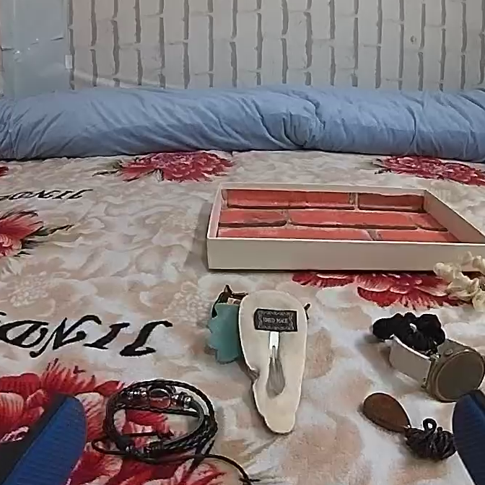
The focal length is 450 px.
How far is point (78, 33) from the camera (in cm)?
127.1
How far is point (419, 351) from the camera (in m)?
0.31
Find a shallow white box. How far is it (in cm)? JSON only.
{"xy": [229, 253], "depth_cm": 46.0}
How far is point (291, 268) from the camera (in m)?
0.47
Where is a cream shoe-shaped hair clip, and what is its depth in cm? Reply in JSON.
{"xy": [273, 322], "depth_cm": 32.7}
